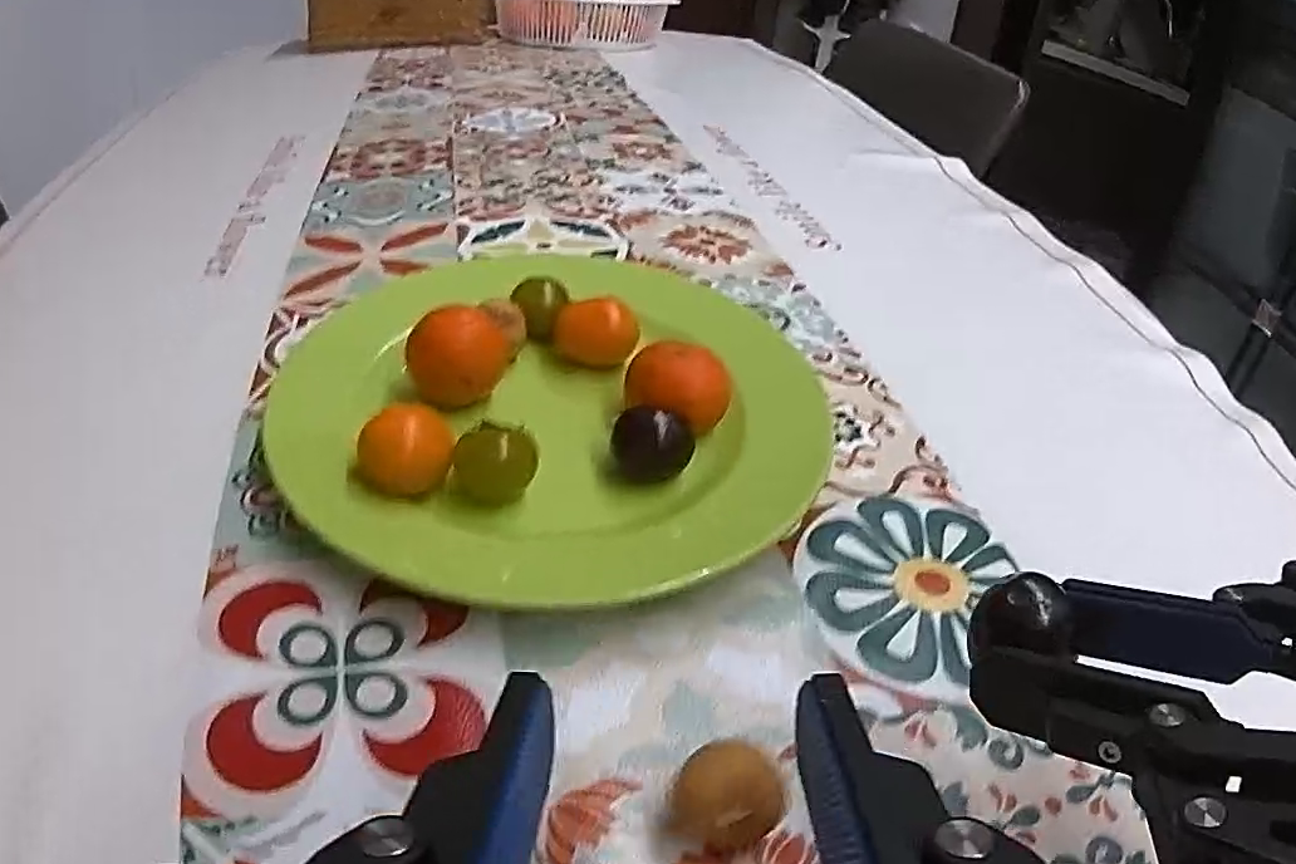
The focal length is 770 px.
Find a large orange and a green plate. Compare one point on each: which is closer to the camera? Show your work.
Large orange: pixel (456, 349), depth ≈ 27.4 cm
Green plate: pixel (589, 536), depth ≈ 24.8 cm
Depths: 24.8 < 27.4
Answer: green plate
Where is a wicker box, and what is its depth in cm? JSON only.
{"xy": [435, 10], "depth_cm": 85.2}
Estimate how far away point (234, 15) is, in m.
1.415
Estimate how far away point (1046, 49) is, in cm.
173.9
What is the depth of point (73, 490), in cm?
24.2
